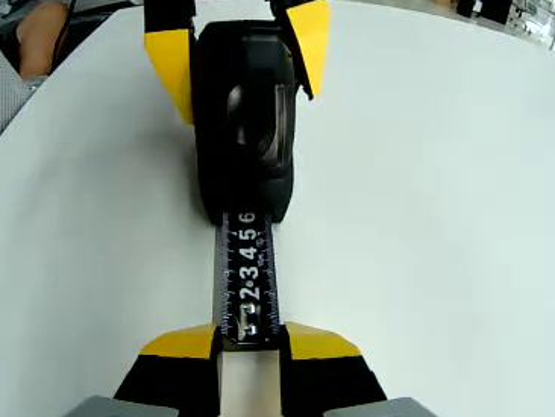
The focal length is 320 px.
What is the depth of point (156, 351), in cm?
8.3
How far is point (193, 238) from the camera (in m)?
0.16
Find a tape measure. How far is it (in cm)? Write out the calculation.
Pixel: (247, 264)
Edge pixels: (221, 282), (274, 278)
Span in pixels = sqrt((274 - 221)^2 + (282 - 278)^2) = 53 px
True span: about 2.2 cm
Depth = focal length * true span / span in pixels = 320 * 2.2 / 53 = 13.3 cm
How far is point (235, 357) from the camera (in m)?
0.12
